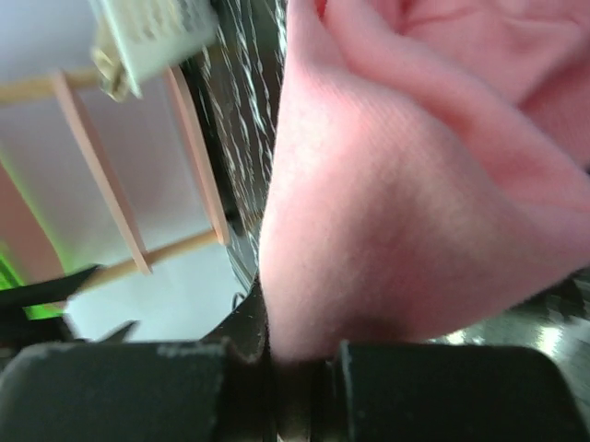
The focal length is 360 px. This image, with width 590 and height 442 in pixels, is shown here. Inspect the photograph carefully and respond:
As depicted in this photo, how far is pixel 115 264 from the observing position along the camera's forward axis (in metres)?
0.72

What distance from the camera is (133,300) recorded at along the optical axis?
0.90 metres

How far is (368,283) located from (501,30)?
11.0 cm

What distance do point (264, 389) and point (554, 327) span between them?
0.458ft

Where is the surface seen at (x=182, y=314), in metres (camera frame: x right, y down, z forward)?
(-0.320, 0.248, 0.997)

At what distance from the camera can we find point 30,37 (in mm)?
597

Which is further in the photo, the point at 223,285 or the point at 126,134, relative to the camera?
the point at 223,285

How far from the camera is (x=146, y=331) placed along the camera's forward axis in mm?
950

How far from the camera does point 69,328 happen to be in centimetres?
47.6

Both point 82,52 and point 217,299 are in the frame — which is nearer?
point 82,52

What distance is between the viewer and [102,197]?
74.0 cm

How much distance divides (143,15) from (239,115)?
0.470 ft

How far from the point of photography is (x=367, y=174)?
0.08 meters

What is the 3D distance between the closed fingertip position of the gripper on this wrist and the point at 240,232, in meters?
0.57

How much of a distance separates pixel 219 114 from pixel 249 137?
117 millimetres

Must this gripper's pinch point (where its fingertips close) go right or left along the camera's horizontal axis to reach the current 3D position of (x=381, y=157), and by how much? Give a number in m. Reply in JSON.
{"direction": "right", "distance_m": 0.019}

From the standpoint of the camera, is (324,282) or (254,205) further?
(254,205)

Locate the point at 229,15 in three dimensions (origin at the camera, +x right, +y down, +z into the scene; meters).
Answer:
(-0.068, -0.204, 0.348)

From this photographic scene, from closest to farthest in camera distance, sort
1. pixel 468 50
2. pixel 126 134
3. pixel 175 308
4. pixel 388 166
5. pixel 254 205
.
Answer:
pixel 388 166, pixel 468 50, pixel 254 205, pixel 126 134, pixel 175 308

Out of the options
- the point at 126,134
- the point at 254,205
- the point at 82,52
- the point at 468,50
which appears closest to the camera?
the point at 468,50

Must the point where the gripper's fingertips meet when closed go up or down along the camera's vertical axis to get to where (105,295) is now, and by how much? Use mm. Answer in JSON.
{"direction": "down", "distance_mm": 146}

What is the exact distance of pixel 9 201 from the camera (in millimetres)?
622

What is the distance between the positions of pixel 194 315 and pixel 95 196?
441 millimetres

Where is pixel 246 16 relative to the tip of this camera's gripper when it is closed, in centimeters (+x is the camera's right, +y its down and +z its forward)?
(-4.4, -20.1, 16.2)

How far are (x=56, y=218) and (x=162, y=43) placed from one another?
1.778 ft

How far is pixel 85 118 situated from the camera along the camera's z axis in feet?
1.86

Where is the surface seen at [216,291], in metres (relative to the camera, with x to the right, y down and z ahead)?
(-0.232, 0.187, 1.014)
